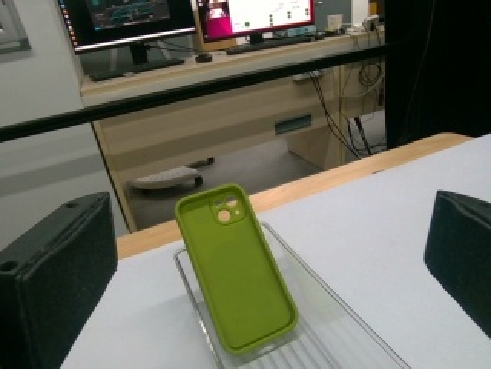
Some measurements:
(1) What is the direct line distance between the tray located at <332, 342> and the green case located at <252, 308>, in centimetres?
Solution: approximately 7.6 cm
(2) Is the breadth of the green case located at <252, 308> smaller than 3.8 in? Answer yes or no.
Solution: yes
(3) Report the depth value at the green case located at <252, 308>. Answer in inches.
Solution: approximately 12.1 in
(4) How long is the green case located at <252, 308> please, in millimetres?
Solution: approximately 154 mm
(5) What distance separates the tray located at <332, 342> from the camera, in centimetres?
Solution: approximately 29.4 cm
